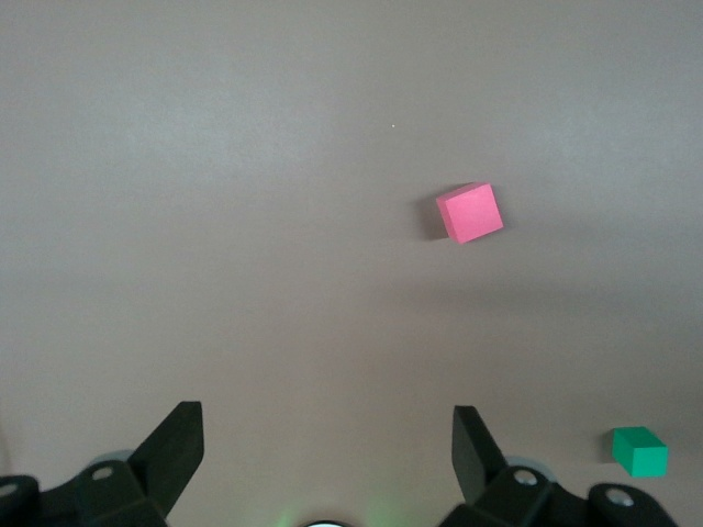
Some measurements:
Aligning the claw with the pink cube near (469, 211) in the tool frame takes 6.0 inches to the right and 4.0 inches up.
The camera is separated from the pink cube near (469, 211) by 20.9 inches.
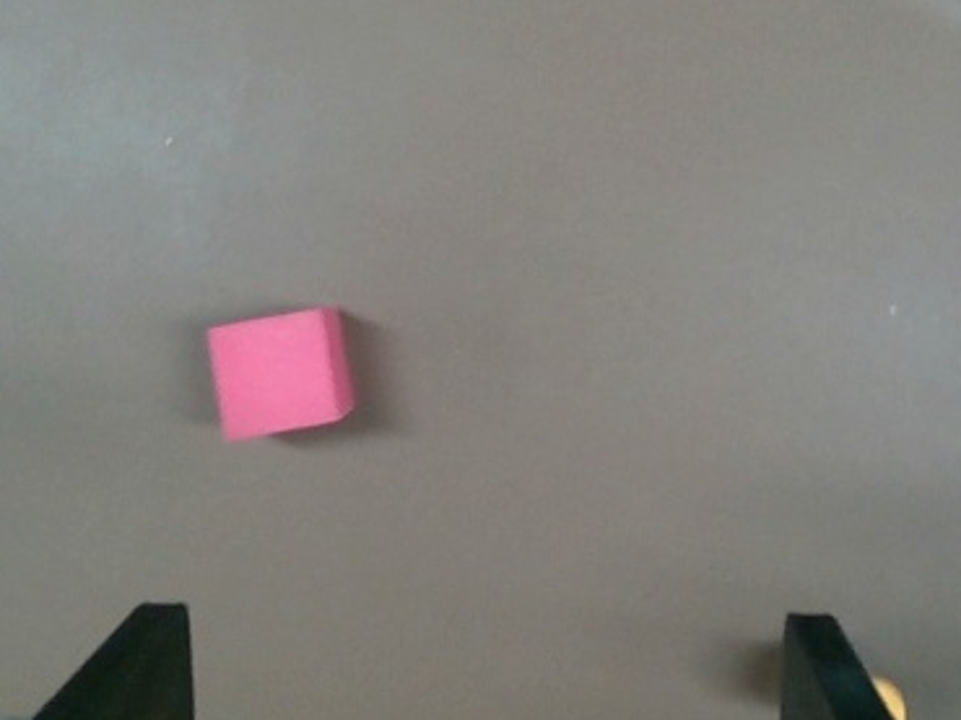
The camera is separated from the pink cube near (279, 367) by 20.4 inches.
